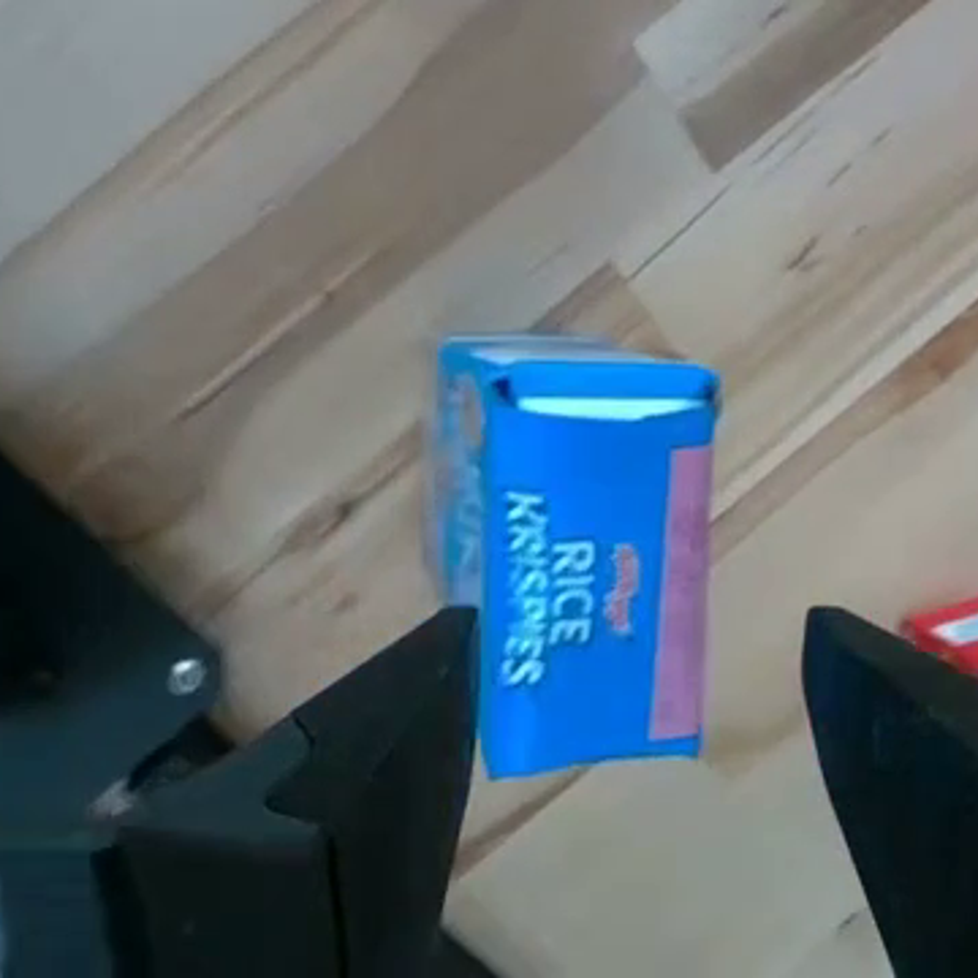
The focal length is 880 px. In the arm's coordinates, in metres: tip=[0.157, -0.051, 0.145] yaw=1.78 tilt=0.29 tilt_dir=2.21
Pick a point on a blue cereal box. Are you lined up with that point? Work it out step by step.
Blue cereal box: at (571, 493)
Where the gripper would land: (578, 567)
Gap right in the image ~ -0.001 m
Gap up in the image ~ 0.013 m
Image right, in the arm's axes = (cos(yaw), sin(yaw)) = (cos(1.78), sin(1.78)) = (-0.208, 0.978)
Image up, in the arm's axes = (-sin(yaw), cos(yaw)) = (-0.978, -0.208)
Move = gap right * image right + gap up * image up = -0.001 * (-0.208, 0.978) + 0.013 * (-0.978, -0.208) = (-0.013, -0.004) m
Goal = tip + move = (0.157, -0.051) + (-0.013, -0.004) = (0.144, -0.055) m
Distance to move = sqrt((-0.013)**2 + (-0.004)**2) = 0.014 m
Lined up (within 0.02 m)? 0.014 < 0.02, so yes
